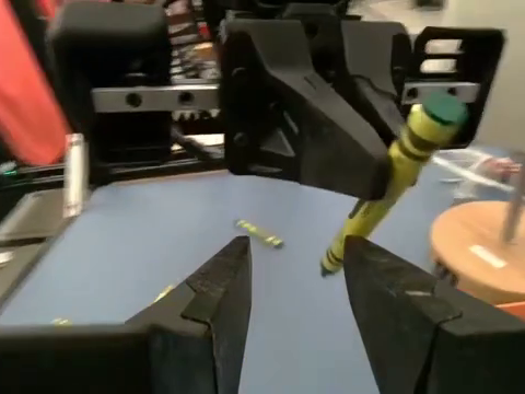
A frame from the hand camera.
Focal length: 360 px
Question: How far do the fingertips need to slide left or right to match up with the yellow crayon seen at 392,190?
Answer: Probably 22 mm to the right.

